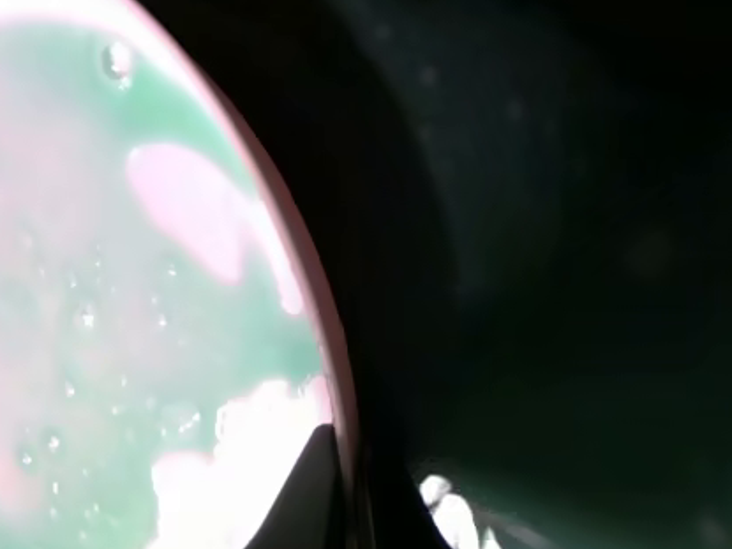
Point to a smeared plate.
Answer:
(50,302)
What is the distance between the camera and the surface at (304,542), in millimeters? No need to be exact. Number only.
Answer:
61
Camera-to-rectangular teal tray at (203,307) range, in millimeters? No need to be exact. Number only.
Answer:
Not found
